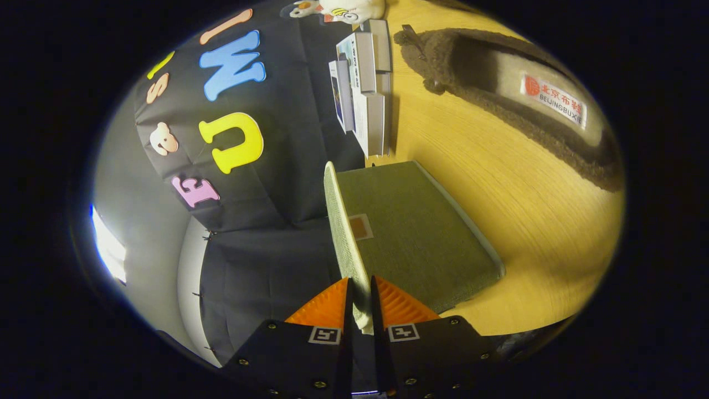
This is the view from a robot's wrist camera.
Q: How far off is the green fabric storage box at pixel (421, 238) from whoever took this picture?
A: The depth is 19 cm.
